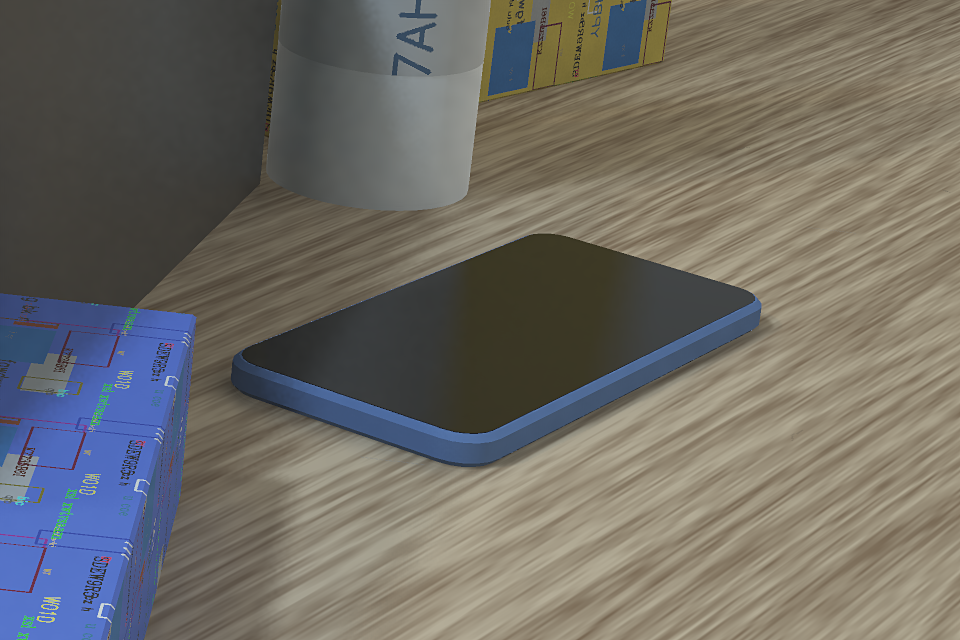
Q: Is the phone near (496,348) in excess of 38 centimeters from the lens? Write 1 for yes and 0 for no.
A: 1
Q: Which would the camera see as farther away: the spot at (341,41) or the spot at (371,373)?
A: spot at (341,41)
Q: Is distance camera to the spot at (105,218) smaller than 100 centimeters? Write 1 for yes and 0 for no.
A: 1
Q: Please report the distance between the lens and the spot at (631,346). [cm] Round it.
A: 76
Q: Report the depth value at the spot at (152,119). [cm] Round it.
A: 76
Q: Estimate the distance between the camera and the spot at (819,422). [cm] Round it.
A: 75
